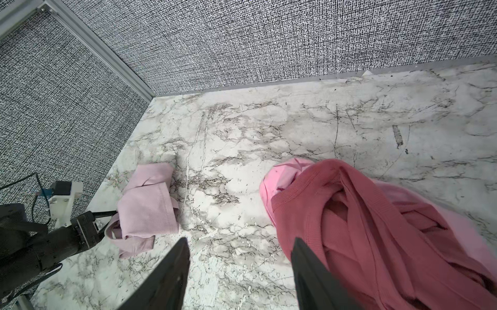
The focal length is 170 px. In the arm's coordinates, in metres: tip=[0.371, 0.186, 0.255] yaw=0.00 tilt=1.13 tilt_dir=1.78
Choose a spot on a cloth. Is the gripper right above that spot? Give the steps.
Cloth: at (144, 218)
Going straight down, the gripper lands at: (300, 268)
Offset right in the picture ≈ -0.297 m
Offset up in the picture ≈ 0.090 m
Picture right, in the arm's axes = (cos(yaw), sin(yaw)) = (cos(0.00), sin(0.00)) = (1.000, 0.000)
Picture up, in the arm's axes = (-sin(yaw), cos(yaw)) = (0.000, 1.000)
Move = offset right * picture right + offset up * picture up = -0.297 * (1.000, 0.000) + 0.090 * (0.000, 1.000) = (-0.297, 0.090) m
Goal = tip + move = (0.371, 0.186) + (-0.297, 0.090) = (0.074, 0.276) m
Distance to move = sqrt((-0.297)^2 + 0.090^2) = 0.310 m
Lined up (within 0.02 m)? 0.310 >= 0.02, so no
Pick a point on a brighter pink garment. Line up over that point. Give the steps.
Brighter pink garment: at (283, 173)
Going straight down, the gripper lands at: (300, 268)
Offset right in the picture ≈ 0.005 m, ignoring height (the point only appears left of the landing spot because of the viewpoint)
Offset up in the picture ≈ 0.133 m
Picture right, in the arm's axes = (cos(yaw), sin(yaw)) = (cos(0.00), sin(0.00)) = (1.000, 0.000)
Picture up, in the arm's axes = (-sin(yaw), cos(yaw)) = (0.000, 1.000)
Move = offset right * picture right + offset up * picture up = 0.005 * (1.000, 0.000) + 0.133 * (0.000, 1.000) = (0.005, 0.133) m
Goal = tip + move = (0.371, 0.186) + (0.005, 0.133) = (0.376, 0.319) m
Distance to move = sqrt(0.005^2 + 0.133^2) = 0.133 m
Already lined up (within 0.02 m)? 0.133 >= 0.02, so no
